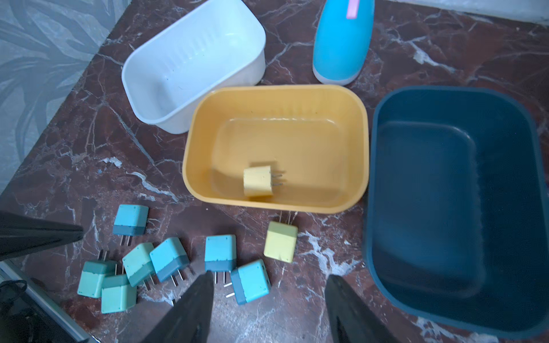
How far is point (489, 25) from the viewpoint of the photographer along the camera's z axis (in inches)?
12.41

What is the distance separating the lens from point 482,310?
0.685ft

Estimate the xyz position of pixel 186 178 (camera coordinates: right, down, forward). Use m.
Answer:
(-0.113, 0.007, 0.266)

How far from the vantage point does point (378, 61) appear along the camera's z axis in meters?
0.333

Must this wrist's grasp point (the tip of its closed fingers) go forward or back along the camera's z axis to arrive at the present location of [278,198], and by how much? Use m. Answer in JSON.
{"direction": "forward", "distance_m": 0.204}

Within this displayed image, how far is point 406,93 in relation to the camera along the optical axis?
248 mm

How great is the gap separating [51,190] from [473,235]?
2.323ft

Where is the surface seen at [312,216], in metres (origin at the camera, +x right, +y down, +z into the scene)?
(0.067, 0.062, 0.289)

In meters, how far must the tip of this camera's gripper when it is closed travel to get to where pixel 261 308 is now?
0.217

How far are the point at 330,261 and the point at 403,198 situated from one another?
132 millimetres

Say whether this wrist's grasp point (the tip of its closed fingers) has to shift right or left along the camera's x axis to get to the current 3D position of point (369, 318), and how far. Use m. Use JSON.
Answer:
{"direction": "right", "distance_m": 0.034}

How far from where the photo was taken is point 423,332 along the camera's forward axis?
23.4cm

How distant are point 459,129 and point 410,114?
0.235 ft

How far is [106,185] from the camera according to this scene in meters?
0.365

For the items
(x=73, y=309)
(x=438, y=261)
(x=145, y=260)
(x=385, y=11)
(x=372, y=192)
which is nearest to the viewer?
(x=372, y=192)

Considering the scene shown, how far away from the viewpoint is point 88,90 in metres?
0.436

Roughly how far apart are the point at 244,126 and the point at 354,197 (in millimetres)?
211

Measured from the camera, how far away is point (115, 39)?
18.28 inches

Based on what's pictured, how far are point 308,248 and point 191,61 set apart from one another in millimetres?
403

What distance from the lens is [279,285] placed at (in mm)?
275

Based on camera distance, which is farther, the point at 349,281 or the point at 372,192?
the point at 349,281

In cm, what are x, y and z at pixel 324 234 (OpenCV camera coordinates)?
(8.3, 8.4, 28.1)

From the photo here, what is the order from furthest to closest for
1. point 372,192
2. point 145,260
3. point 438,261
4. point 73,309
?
point 73,309 → point 145,260 → point 438,261 → point 372,192

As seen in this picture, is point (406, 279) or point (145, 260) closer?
point (406, 279)

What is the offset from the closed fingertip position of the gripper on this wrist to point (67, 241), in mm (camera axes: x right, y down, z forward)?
(-177, 5, 74)

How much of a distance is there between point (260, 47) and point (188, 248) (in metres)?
0.318

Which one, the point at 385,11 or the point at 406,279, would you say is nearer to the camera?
the point at 406,279
